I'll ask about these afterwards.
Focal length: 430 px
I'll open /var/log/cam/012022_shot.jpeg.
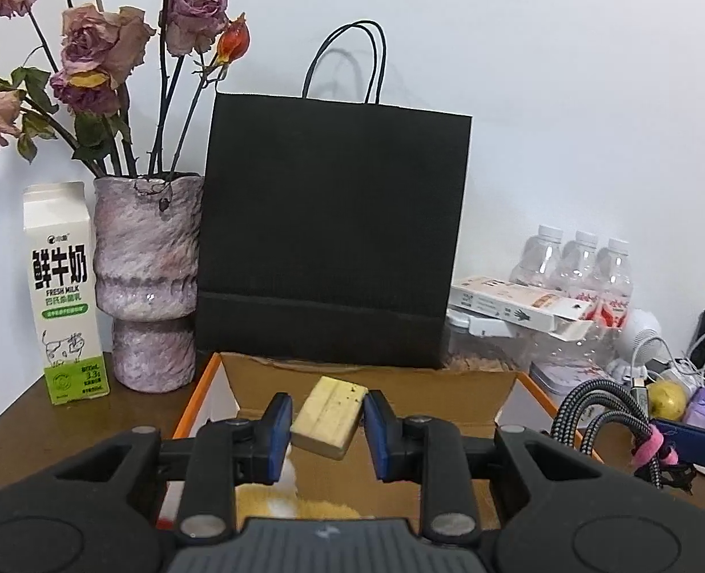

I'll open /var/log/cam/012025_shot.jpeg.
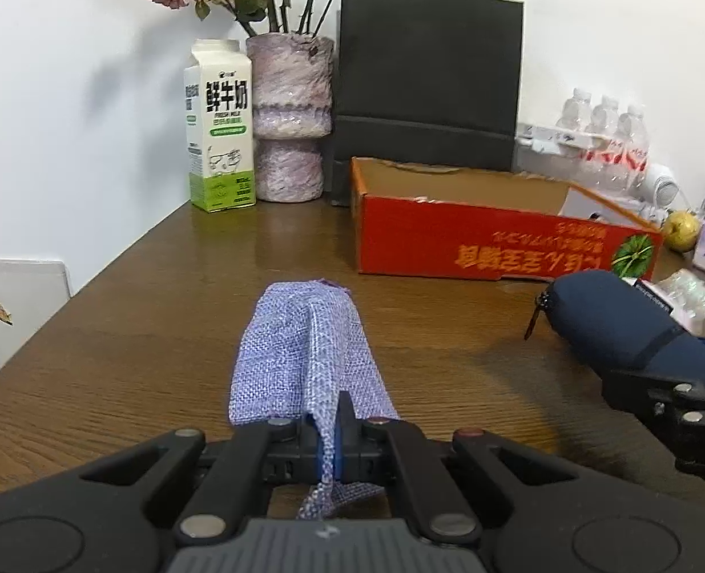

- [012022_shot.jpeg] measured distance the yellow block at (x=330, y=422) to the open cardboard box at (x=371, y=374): 11.4 inches
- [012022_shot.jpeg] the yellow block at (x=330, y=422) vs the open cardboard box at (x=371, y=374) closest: the yellow block
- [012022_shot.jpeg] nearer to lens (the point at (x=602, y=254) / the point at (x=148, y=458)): the point at (x=148, y=458)
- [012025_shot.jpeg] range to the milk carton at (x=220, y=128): 19.7 inches
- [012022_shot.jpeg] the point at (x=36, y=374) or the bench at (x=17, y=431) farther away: the point at (x=36, y=374)
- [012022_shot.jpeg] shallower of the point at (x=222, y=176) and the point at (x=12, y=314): the point at (x=222, y=176)
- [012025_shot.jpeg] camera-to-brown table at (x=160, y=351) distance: 10.0 inches
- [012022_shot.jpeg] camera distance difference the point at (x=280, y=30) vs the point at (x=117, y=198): 3.3 inches
